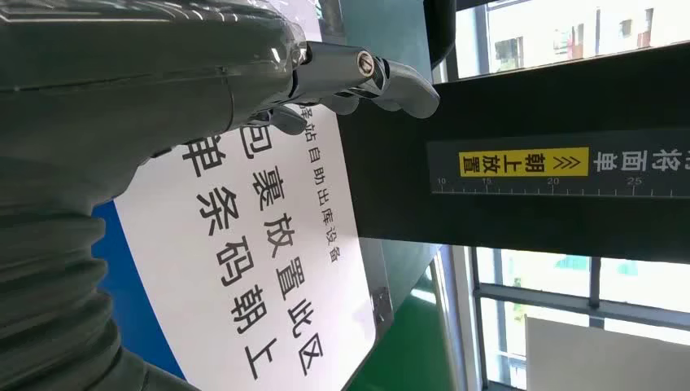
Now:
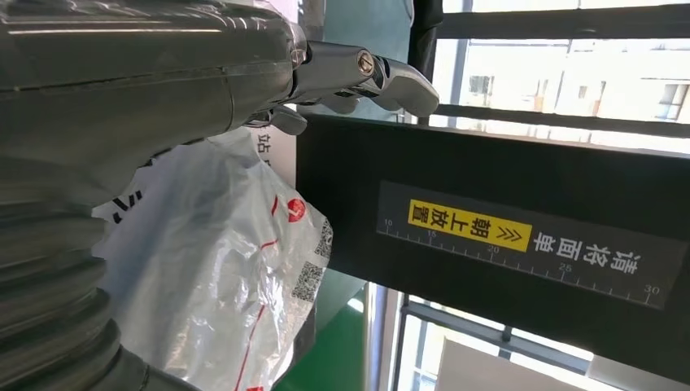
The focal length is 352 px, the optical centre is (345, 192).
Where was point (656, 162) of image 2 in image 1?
out of view
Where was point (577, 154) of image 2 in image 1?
[620, 63]
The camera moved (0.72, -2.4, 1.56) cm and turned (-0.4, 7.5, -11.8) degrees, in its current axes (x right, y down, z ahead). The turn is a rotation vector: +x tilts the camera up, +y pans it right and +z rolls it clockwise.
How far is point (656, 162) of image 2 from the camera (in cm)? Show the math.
Same point in image 1: out of view, so can't triangulate
Estimated depth: about 20.5 cm
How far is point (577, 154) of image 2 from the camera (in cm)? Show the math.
Same point in image 1: (620, 63)
Lens distortion: small
With the camera's turn undone = (620, 63) rotated by (0.4, -7.5, 11.8) degrees = (571, 121)
Parallax in y = 121 - 154 = -33 px
Pixels from centre = 121 - 192 = -71 px
Depth = (focal length * move down - pixels from centre * move ahead) / parallax = (352 * (-2.4) - (-71) * 1.56) / (-33) = (-844.8 - (-110.76)) / (-33) = -734.04 / (-33) = 22.2 cm
